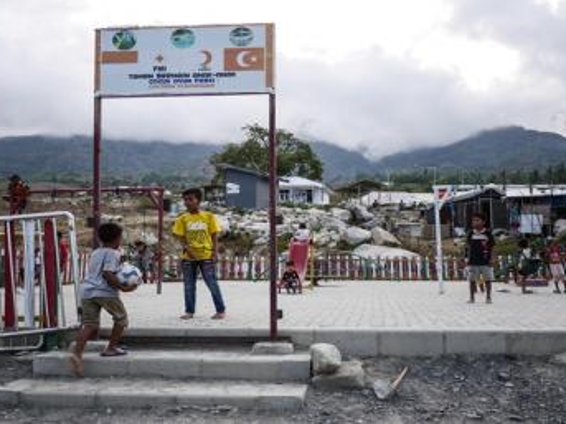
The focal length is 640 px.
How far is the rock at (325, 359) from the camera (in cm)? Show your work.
Endpoints: (311, 358), (342, 358)
Actual span ≈ 28.4 cm
Apparent span = 342 - 311 = 31 px
Depth = focal length · actual span / apparent span = 640 · 28.4 / 31 = 586.3 cm
